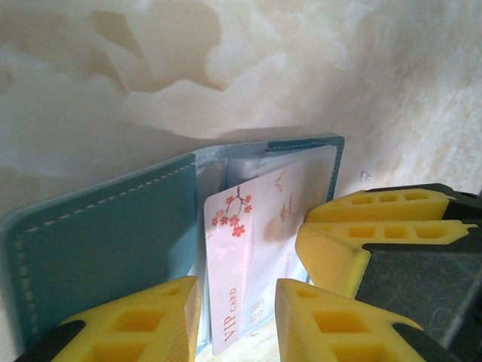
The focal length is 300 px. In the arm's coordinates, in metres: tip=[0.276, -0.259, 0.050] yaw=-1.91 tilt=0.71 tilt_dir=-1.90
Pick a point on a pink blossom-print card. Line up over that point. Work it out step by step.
Pink blossom-print card: pixel (228, 209)
Spot straight below the gripper: (196, 254)
Error right in the image ≈ 0.014 m
Error up in the image ≈ 0.015 m
Image right, in the arm's axes = (cos(yaw), sin(yaw)) = (cos(-1.91), sin(-1.91)) = (-0.333, -0.943)
Image up, in the arm's axes = (-sin(yaw), cos(yaw)) = (0.943, -0.333)
Move = error right · image right + error up · image up = 0.014 · (-0.333, -0.943) + 0.015 · (0.943, -0.333) = (0.009, -0.018) m
Target = tip + move = (0.276, -0.259) + (0.009, -0.018) = (0.285, -0.277) m
Length of the move = √(0.009² + (-0.018)²) = 0.02012 m
Lined up already (within 0.02 m)? 0.02012 ≥ 0.02, so no
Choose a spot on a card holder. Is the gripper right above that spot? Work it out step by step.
Card holder: pixel (86, 248)
Spot straight below the gripper: (196, 254)
Error right in the image ≈ -0.036 m
Error up in the image ≈ 0.024 m
Image right, in the arm's axes = (cos(yaw), sin(yaw)) = (cos(-1.91), sin(-1.91)) = (-0.333, -0.943)
Image up, in the arm's axes = (-sin(yaw), cos(yaw)) = (0.943, -0.333)
Move = error right · image right + error up · image up = -0.036 · (-0.333, -0.943) + 0.024 · (0.943, -0.333) = (0.035, 0.026) m
Target = tip + move = (0.276, -0.259) + (0.035, 0.026) = (0.311, -0.233) m
Length of the move = √(0.035² + 0.026²) = 0.044 m
Lined up (within 0.02 m)? 0.044 ≥ 0.02, so no
